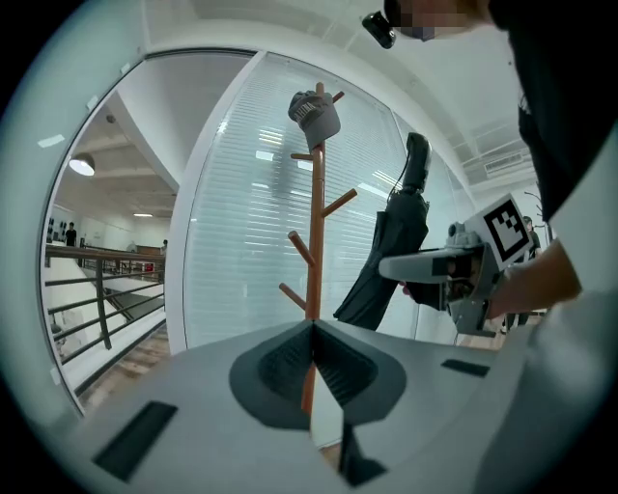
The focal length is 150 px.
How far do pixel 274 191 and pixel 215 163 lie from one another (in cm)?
20.5

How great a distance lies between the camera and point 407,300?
0.642 meters

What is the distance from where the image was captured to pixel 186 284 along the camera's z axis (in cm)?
31.3

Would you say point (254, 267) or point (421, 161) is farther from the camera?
point (254, 267)

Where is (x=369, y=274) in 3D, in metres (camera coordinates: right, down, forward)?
(0.078, 0.035, 0.182)

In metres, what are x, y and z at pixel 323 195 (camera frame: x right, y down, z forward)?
(0.031, -0.122, 0.325)

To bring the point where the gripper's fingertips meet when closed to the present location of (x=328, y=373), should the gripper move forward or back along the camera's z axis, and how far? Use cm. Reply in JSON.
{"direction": "back", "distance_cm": 2.9}

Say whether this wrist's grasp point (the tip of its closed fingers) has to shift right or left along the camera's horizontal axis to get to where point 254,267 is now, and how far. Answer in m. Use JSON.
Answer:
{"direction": "left", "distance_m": 0.163}

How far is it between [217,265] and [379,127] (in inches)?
44.77

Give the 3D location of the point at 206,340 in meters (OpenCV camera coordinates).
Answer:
(-0.290, 0.260, 0.317)

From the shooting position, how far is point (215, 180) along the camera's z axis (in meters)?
0.360

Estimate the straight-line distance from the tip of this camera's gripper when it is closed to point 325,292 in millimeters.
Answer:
380

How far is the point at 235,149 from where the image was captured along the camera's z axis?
1.267 feet

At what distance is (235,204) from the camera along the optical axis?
38.1 cm

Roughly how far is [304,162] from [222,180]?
11.24 inches

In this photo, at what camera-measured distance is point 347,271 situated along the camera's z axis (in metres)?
0.511

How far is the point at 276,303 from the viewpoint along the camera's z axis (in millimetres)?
408

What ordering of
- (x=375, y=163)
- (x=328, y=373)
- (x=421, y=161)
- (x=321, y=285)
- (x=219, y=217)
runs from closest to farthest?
(x=328, y=373), (x=421, y=161), (x=321, y=285), (x=219, y=217), (x=375, y=163)

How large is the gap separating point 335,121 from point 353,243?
15.77 inches

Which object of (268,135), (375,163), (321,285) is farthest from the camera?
(375,163)

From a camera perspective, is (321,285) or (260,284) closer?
(321,285)

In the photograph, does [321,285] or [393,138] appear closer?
[321,285]

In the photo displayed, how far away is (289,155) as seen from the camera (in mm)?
461

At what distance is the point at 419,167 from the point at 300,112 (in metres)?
0.326

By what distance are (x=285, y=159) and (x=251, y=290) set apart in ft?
1.439

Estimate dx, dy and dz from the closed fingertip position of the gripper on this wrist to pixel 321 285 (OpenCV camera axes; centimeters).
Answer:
(1.6, 2.6, 19.4)

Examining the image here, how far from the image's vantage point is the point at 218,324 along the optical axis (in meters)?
0.337
